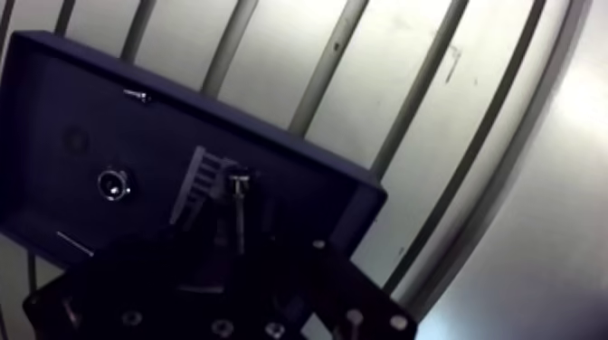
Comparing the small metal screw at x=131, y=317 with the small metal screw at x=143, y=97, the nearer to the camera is the small metal screw at x=131, y=317.
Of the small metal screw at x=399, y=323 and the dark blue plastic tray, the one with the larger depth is the dark blue plastic tray.
